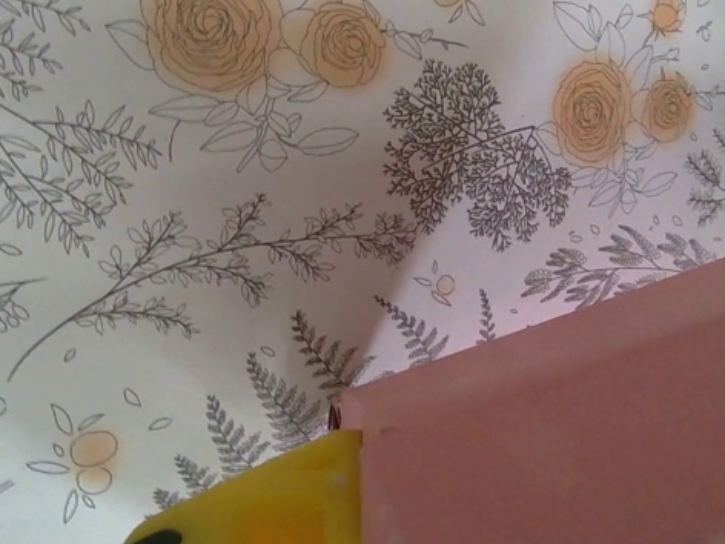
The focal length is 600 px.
Seen from the camera, point (475, 285) lies at a depth of 22 centimetres.
Seen from the camera, point (160, 3) lies at a depth of 16 centimetres.
Seen from the camera, point (149, 301) lies at a depth of 18 centimetres.
Seen from the camera, point (29, 506) lies at a depth of 17 centimetres.
Seen from the camera, point (92, 305) lies at a depth of 17 centimetres.
Seen from the camera, point (684, 51) lies at a depth of 25 centimetres.
The distance between the lens and point (450, 504) is 7 centimetres.
